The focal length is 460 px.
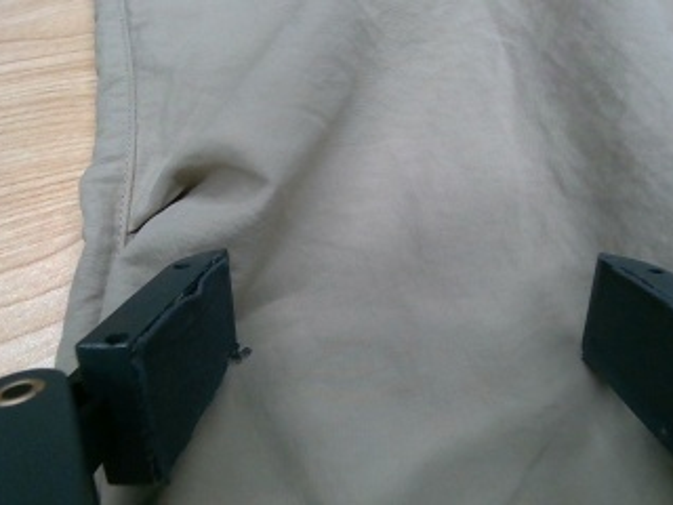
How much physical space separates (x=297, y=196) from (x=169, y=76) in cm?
6.1

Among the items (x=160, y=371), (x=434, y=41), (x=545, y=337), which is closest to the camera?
(x=160, y=371)

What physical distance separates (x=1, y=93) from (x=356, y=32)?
0.368 feet

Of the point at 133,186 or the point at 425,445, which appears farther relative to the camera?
the point at 133,186

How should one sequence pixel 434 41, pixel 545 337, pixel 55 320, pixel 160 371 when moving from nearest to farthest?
pixel 160 371
pixel 545 337
pixel 55 320
pixel 434 41

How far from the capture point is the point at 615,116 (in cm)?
11.0

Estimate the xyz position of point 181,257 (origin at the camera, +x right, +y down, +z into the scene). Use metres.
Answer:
(-0.032, 0.001, 0.098)

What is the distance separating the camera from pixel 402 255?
3.92 inches

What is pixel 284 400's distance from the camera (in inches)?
3.40

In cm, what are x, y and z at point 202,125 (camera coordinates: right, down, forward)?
(-3.4, -3.3, 12.0)

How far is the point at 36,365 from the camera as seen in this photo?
105 mm

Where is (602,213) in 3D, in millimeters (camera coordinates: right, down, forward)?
(61, -9, 101)

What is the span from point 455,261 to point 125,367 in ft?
0.218

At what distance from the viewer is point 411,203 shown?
0.344 ft

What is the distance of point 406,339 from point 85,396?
0.182ft

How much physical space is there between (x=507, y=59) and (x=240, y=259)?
97 mm

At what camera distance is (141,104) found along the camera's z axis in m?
0.128

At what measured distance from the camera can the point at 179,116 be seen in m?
0.124

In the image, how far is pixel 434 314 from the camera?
9.4 cm

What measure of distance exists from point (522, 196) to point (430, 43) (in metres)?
0.060

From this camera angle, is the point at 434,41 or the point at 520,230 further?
the point at 434,41

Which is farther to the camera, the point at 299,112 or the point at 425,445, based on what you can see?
the point at 299,112

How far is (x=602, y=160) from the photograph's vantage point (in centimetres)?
10.7
